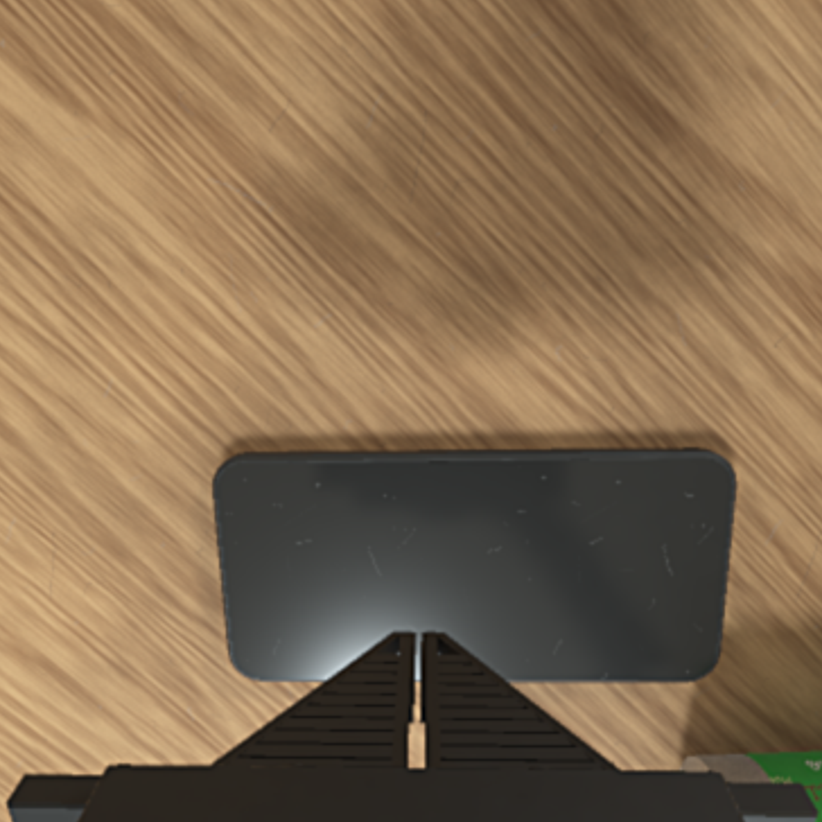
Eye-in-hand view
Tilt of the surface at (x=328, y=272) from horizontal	0°
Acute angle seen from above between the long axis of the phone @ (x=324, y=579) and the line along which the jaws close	2°
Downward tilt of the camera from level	80°
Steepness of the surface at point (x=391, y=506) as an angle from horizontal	0°
